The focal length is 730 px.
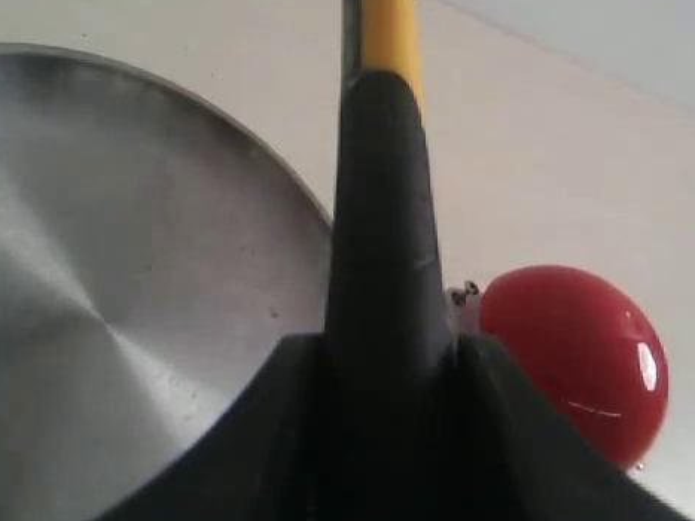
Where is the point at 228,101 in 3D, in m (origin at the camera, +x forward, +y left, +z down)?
(0.348, 0.057, -0.076)

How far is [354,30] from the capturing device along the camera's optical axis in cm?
13.2

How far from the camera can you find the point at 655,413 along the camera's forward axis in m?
0.291

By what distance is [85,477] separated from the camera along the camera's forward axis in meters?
0.225

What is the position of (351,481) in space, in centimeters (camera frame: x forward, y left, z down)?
(9.3, -0.1, 2.7)

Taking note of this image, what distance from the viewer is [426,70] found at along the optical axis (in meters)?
0.478

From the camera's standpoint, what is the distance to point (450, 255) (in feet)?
1.268

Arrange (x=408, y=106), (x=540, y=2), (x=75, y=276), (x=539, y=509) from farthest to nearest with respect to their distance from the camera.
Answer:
(x=540, y=2)
(x=75, y=276)
(x=408, y=106)
(x=539, y=509)

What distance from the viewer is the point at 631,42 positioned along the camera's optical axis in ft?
2.059

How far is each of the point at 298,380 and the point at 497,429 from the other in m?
0.027

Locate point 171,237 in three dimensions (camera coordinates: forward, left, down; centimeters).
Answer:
(28.0, 6.6, -0.9)

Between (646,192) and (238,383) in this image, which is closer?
(238,383)

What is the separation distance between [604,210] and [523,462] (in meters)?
0.479

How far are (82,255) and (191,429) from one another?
7.0cm

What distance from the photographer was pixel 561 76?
61.9 cm

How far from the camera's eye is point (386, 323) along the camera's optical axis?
0.330ft

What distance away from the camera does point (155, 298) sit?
0.874 ft

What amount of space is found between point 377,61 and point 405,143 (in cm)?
1.9

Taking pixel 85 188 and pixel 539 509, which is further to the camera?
pixel 85 188

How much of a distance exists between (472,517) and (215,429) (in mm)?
38

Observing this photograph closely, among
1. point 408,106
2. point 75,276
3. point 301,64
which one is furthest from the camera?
point 301,64

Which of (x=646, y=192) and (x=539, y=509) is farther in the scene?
(x=646, y=192)

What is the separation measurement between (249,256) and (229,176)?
0.116ft
